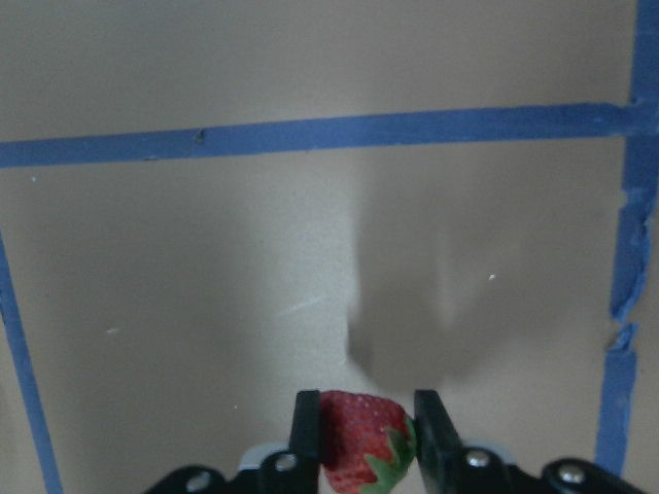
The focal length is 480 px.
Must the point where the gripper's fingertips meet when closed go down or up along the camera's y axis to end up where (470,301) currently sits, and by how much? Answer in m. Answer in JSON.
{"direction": "up", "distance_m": 0.040}

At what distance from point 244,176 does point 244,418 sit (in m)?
0.098

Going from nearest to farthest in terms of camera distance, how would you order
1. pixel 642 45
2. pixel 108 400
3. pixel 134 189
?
pixel 642 45, pixel 134 189, pixel 108 400

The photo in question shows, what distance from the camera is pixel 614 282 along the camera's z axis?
148 millimetres

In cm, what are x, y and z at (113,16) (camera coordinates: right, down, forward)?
(-7.3, -7.8, 16.1)

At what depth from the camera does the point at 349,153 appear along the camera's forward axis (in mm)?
156

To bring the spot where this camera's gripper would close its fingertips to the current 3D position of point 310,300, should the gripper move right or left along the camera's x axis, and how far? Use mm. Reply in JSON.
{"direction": "left", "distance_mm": 20}

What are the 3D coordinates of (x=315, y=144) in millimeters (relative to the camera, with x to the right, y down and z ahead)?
(-5, -34, 157)

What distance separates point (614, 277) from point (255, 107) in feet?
0.414

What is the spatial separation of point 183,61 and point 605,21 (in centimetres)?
12.8

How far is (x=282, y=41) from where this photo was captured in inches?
5.95

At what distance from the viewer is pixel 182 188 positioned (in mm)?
172

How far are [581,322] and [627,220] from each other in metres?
0.035

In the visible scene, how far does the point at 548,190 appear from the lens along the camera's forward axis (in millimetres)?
145

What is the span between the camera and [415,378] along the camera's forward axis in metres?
0.172

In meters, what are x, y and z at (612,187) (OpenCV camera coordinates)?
(0.083, -0.018, 0.141)

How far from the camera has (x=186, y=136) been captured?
167 mm

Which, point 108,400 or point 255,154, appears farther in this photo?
point 108,400

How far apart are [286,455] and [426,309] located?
0.072 meters

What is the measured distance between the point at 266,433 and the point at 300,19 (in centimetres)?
15.4

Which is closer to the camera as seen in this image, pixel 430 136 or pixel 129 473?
pixel 430 136

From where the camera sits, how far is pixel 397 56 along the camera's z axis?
145 millimetres

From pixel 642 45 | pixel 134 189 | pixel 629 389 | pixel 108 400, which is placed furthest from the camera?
pixel 108 400

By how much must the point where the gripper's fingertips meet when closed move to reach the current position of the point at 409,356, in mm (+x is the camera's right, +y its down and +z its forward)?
(16, -19, 10)

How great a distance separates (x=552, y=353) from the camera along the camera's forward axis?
0.520 feet

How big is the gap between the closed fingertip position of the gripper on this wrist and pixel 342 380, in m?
0.022

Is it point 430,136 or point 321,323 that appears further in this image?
point 321,323
